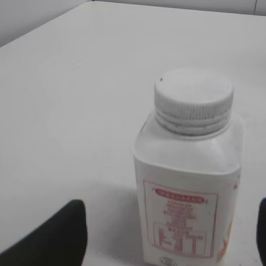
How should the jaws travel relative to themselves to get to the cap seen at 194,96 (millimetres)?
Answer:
Right by 10 mm, up by 45 mm, forward by 27 mm
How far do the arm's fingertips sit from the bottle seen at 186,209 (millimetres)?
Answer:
28 mm
